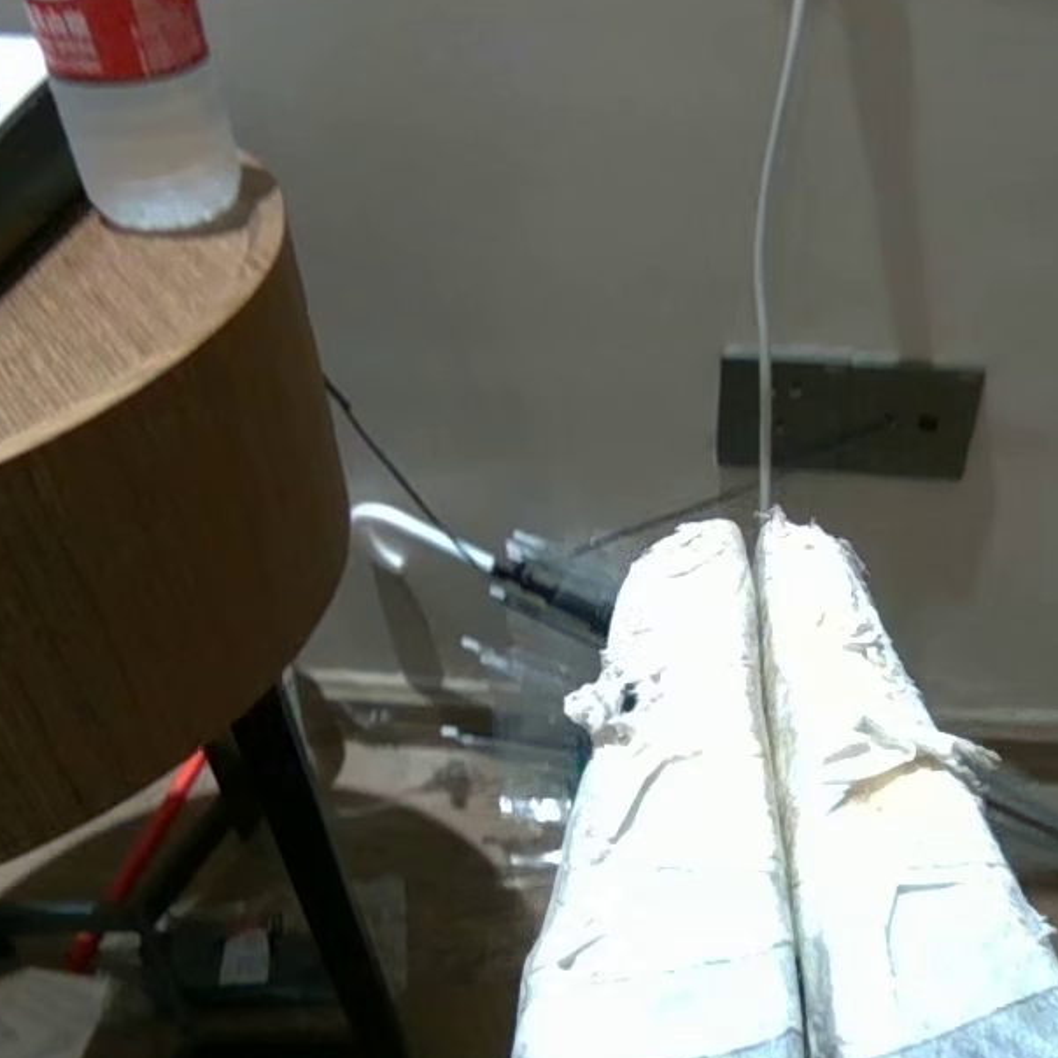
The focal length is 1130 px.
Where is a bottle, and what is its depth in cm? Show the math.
Position in the image: (176, 170)
Edge pixels: (61, 122), (213, 80)
Size in pixels = √((213 - 61)² + (122 - 80)²) = 158 px
True size ≈ 6.2 cm
Depth = focal length · true size / size in pixels = 1130 · 6.2 / 158 = 44.3 cm
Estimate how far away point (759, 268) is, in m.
0.692
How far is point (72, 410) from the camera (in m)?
0.356
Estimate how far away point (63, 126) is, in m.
0.453
